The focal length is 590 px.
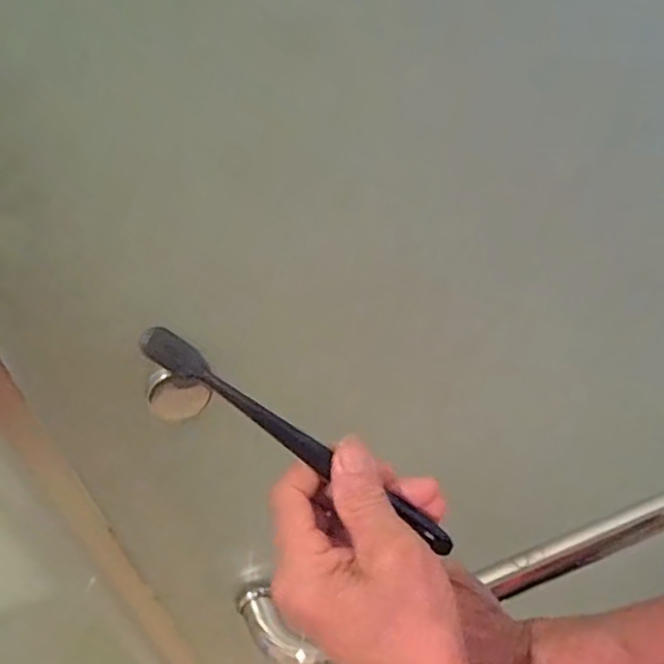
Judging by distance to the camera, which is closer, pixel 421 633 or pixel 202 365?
pixel 421 633

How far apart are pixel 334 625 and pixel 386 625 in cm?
2.0

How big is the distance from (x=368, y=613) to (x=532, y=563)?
0.223m

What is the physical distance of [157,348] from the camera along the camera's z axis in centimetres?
23.8

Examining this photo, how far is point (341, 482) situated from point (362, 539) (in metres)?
0.028

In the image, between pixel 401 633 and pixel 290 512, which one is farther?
pixel 290 512

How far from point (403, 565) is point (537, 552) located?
0.217 meters

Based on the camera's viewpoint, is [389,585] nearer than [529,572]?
Yes

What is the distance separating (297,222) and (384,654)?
11.52 inches

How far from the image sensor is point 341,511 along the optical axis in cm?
25.5

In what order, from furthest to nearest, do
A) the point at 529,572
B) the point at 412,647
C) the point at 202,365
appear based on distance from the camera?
the point at 529,572 > the point at 202,365 > the point at 412,647

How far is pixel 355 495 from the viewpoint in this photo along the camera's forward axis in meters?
0.255

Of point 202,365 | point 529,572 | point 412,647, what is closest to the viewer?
point 412,647

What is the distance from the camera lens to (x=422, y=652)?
8.61 inches

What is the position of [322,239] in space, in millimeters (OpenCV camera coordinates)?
(-7, -68, 435)

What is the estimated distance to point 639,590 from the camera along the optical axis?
0.840 metres

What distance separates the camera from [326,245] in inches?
17.23

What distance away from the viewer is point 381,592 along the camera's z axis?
22.7cm

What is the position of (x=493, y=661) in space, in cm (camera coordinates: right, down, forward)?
(9.1, 18.6, 33.4)

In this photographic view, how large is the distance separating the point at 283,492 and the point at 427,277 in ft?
0.798

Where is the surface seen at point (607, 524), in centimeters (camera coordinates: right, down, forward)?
(19.5, 13.6, 41.9)

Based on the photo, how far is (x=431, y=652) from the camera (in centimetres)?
21.9

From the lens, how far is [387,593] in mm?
227
